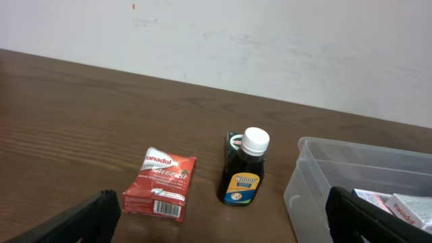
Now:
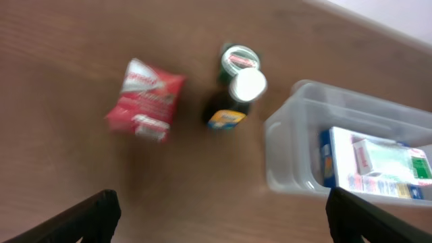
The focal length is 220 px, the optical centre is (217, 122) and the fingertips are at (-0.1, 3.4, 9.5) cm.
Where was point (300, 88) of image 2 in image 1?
[303, 146]
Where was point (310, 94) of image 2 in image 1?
[315, 152]
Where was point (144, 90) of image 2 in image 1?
[159, 168]
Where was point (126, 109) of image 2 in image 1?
[142, 185]
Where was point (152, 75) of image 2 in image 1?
[166, 158]
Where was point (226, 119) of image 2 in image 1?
[242, 186]
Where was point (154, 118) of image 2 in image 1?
[169, 191]
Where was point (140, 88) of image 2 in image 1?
[156, 167]
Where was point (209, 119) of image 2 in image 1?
[226, 191]
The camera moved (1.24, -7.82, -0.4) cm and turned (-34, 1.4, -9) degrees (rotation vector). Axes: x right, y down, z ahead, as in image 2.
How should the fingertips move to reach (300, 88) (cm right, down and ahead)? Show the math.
Match in image 1: (303, 146)
Lens distortion: small
Without the rotation = (303, 146) rotated by (34, -1.4, 9) degrees = (311, 22)
Shift in y = 22 - 88 = -66 px
Pixels from centre = 22 - 122 = -100 px
Depth = (focal length * move down - pixels from centre * move ahead) / shift = (220 * (-7.82) - (-100) * (-0.4)) / (-66) = (-1720.4 - 40) / (-66) = -1760.4 / (-66) = 26.7 cm
Right of the camera = (x - centre x) * depth / focal length = (300 - 217) * 26.7 / 220 = 10.1 cm
Down from the camera = (y - centre y) * depth / focal length = (88 - 122) * 26.7 / 220 = -4.1 cm
Offset = (right, down, depth) - fingertips = (10.1, -4.1, 26.7) - (-0.1, 3.4, 9.5) = (10.2, -7.5, 17.2) cm
Would closing now pinch that exact spot? no
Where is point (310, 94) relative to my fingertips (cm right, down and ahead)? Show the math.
Match in image 1: (315, 152)
Lens distortion: small
Without the rotation = (315, 152) rotated by (34, -1.4, 9) degrees = (321, 32)
Shift in y = 32 - 94 = -62 px
Pixels from centre = 32 - 122 = -90 px
Depth = (focal length * move down - pixels from centre * move ahead) / shift = (220 * (-7.82) - (-90) * (-0.4)) / (-62) = (-1720.4 - 36) / (-62) = -1756.4 / (-62) = 28.3 cm
Right of the camera = (x - centre x) * depth / focal length = (310 - 217) * 28.3 / 220 = 12.0 cm
Down from the camera = (y - centre y) * depth / focal length = (94 - 122) * 28.3 / 220 = -3.6 cm
Offset = (right, down, depth) - fingertips = (12.0, -3.6, 28.3) - (-0.1, 3.4, 9.5) = (12.1, -7.0, 18.8) cm
Would closing now pinch that exact spot? no
